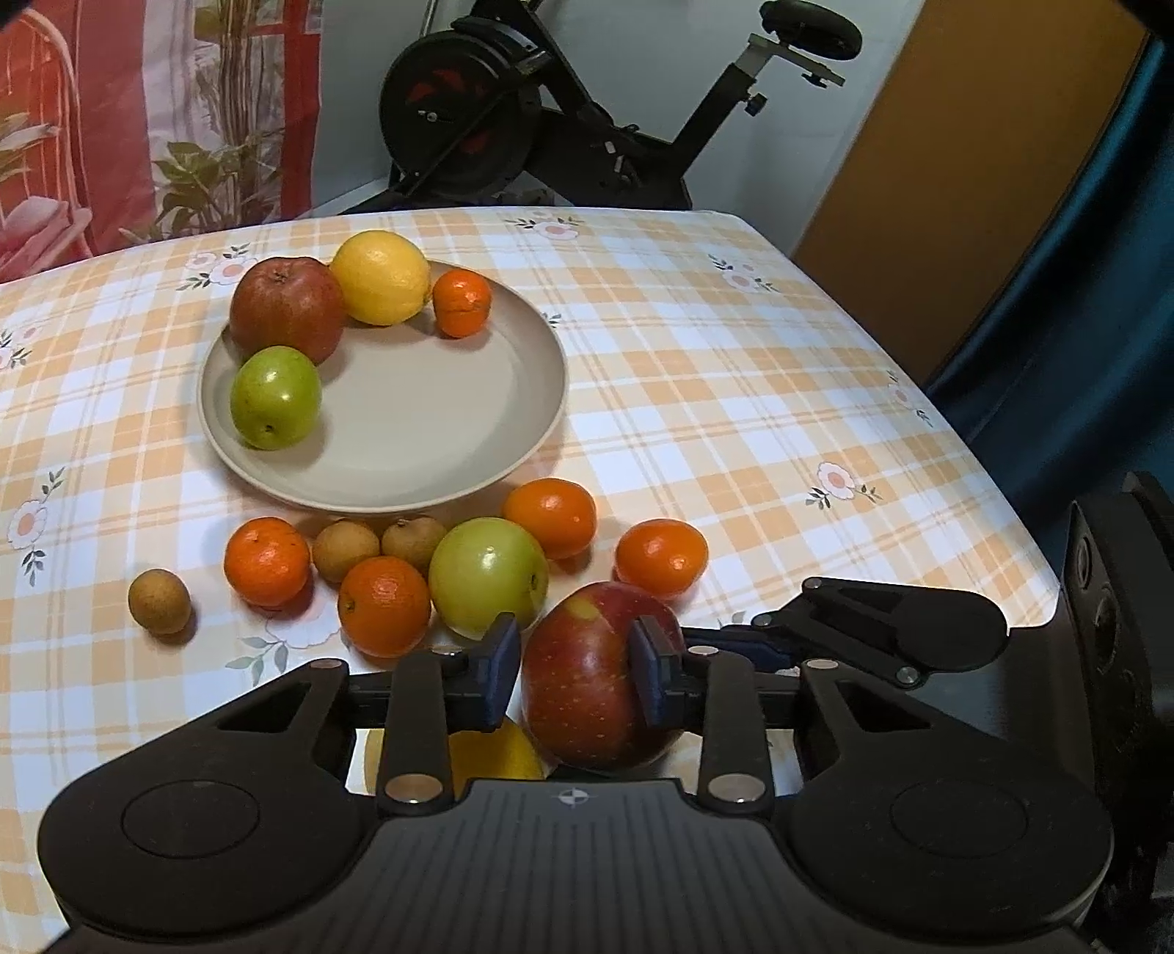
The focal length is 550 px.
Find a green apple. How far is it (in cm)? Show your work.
Position in the image: (486, 568)
Opposite edges: (430, 589), (547, 563)
Size in the image = √((547 - 430)² + (589 - 563)²) = 120 px
Real size ≈ 4.5 cm
Distance from the camera = focal length · real size / size in the image = 550 · 4.5 / 120 = 20.6 cm
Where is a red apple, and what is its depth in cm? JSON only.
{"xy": [580, 707], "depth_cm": 14.2}
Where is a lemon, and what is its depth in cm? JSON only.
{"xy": [385, 276], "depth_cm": 27.4}
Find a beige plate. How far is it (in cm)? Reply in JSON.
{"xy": [425, 419], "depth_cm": 27.4}
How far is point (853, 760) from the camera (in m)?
0.060
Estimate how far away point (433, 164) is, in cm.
118.4
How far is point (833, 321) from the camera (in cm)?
46.5
